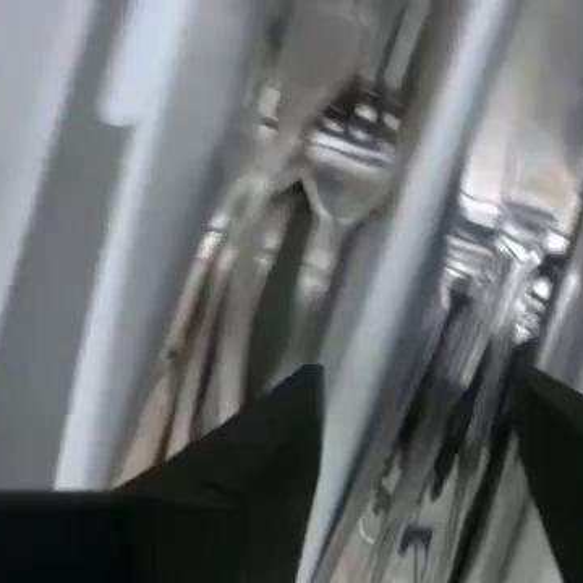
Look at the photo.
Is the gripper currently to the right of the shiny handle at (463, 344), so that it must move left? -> no
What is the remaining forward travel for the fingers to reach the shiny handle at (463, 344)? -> Still 0.022 m.
